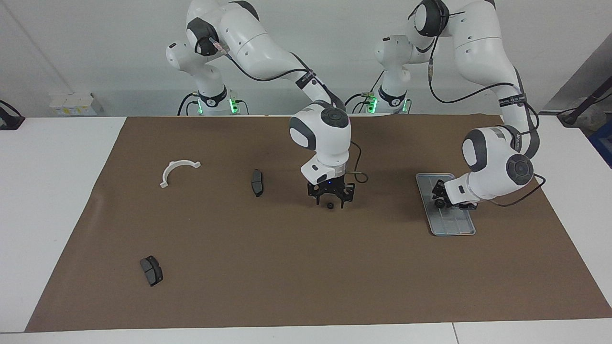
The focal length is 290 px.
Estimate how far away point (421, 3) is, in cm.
81.4
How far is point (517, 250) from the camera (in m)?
0.914
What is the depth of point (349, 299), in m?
0.818
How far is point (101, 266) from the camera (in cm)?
85.6
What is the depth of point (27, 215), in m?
0.946
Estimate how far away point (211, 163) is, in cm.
108.6
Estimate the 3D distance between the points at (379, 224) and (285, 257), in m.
0.322
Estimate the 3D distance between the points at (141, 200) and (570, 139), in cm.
166.4
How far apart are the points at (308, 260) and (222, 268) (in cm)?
25.4
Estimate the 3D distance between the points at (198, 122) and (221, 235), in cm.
52.9
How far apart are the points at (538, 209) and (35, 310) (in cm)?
155.5
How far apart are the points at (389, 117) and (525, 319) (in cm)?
80.7
